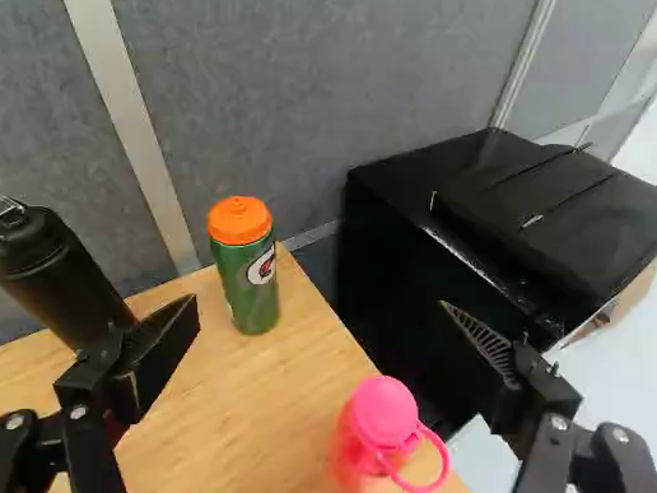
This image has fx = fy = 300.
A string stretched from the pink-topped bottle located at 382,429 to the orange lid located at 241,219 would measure 226 mm.
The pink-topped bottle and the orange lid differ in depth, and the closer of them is the pink-topped bottle.
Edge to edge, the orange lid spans 67 mm.
